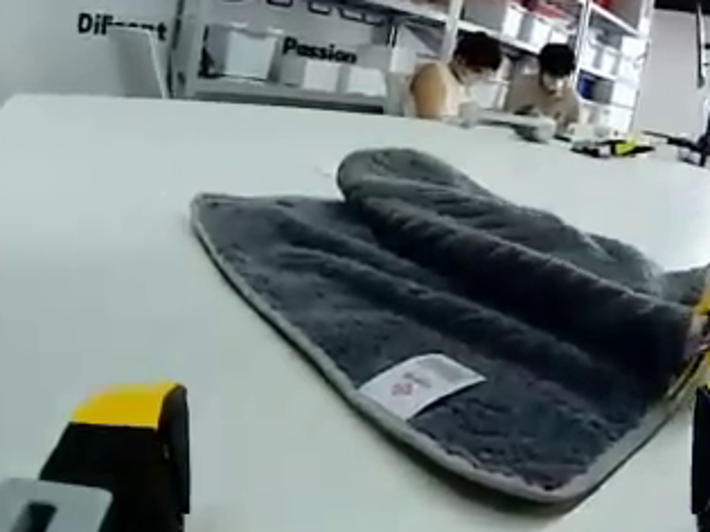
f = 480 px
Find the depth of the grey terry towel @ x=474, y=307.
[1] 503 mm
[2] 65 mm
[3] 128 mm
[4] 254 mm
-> 4
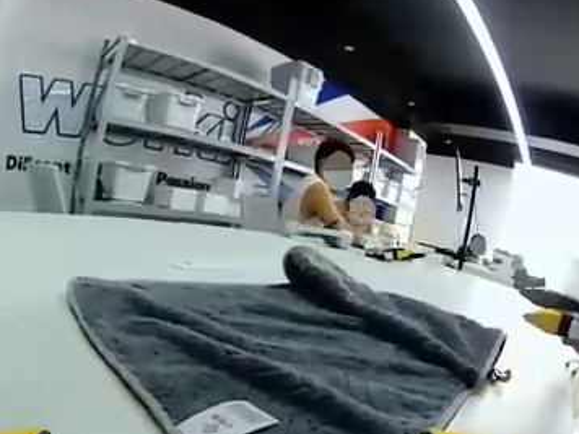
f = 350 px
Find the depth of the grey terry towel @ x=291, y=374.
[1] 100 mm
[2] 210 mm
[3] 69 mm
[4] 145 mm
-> 2
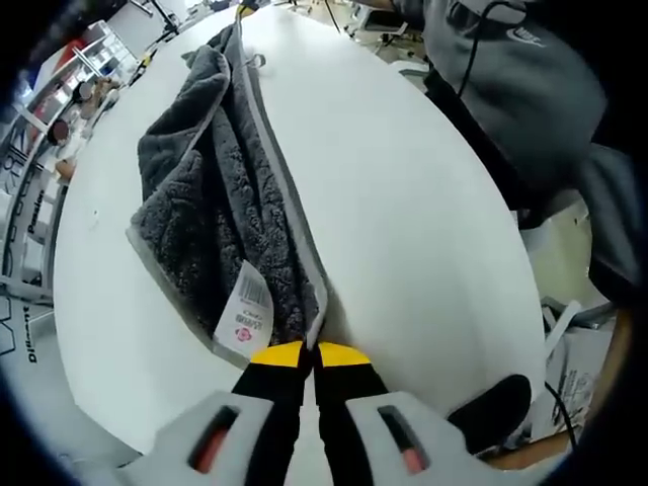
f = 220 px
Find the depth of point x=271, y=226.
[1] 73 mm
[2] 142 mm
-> 2
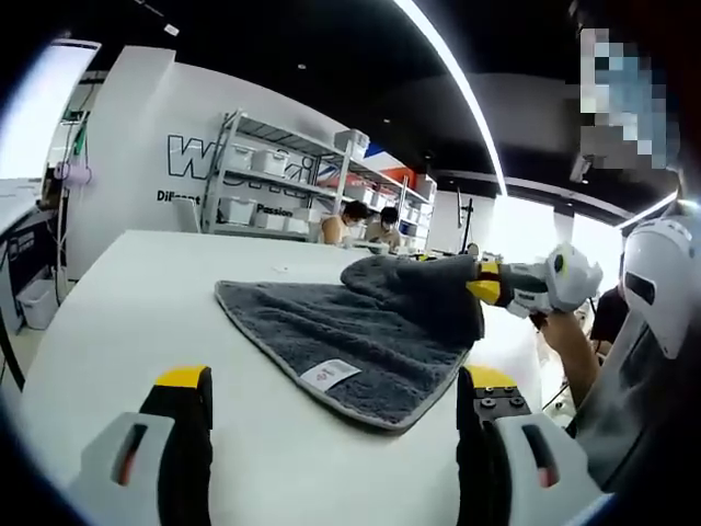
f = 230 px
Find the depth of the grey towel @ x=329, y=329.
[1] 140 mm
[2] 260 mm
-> 2
